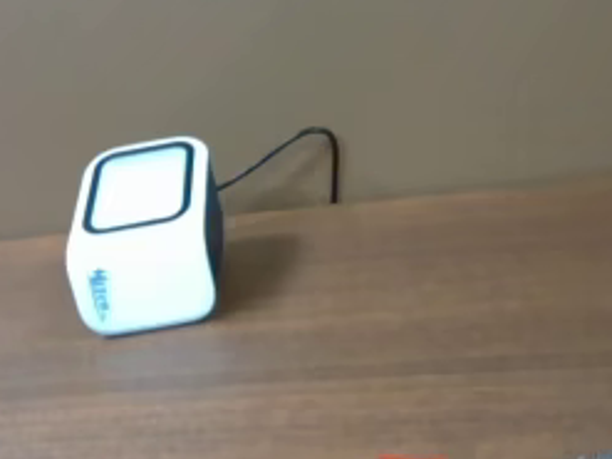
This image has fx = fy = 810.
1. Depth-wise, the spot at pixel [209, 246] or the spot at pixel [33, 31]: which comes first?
spot at pixel [209, 246]
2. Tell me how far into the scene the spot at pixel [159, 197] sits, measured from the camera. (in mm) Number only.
532
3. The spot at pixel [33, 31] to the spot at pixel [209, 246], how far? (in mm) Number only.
245
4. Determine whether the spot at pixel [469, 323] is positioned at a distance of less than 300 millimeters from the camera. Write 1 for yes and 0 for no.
0
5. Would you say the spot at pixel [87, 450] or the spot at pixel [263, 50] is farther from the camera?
spot at pixel [263, 50]
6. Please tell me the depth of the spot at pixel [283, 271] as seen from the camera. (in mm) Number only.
562
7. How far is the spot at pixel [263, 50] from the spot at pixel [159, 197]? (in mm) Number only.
147
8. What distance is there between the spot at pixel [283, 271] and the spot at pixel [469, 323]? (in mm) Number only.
153
